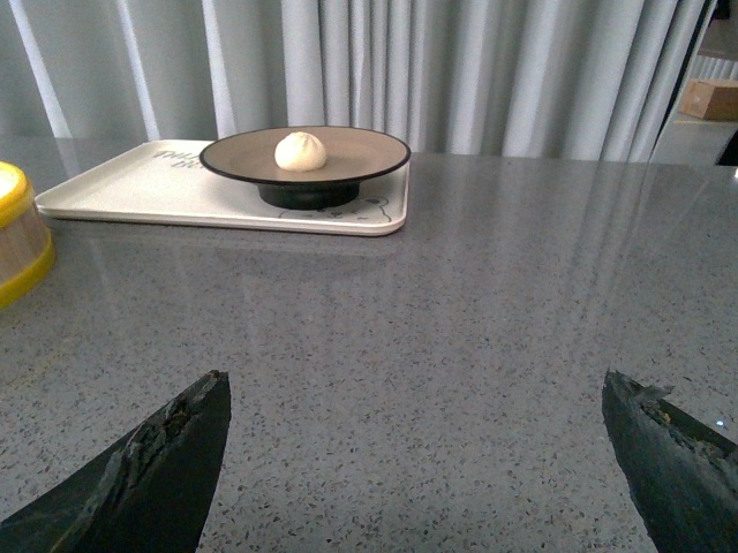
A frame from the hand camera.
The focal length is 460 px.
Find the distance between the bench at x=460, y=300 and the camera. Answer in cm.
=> 34.6
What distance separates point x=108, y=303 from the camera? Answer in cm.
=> 33.3
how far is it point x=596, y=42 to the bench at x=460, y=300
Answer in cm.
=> 50.4
